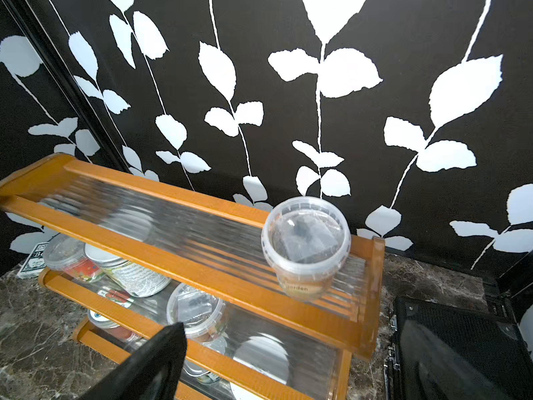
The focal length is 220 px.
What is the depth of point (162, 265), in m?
0.227
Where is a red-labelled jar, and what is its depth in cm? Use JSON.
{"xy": [63, 254], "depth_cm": 33.4}
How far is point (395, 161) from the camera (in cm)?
45.3
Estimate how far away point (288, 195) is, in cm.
62.6
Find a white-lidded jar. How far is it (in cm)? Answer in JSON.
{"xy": [305, 229], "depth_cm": 17.5}
